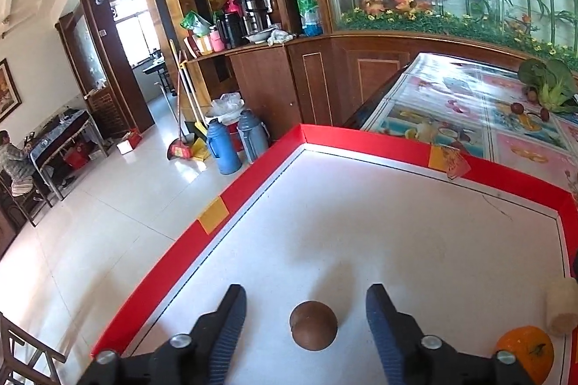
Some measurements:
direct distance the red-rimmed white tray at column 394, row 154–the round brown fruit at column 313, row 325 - 6.4 inches
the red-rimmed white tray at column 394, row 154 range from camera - 8.6 inches
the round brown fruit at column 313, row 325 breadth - 0.9 inches
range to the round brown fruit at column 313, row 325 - 4.6 inches
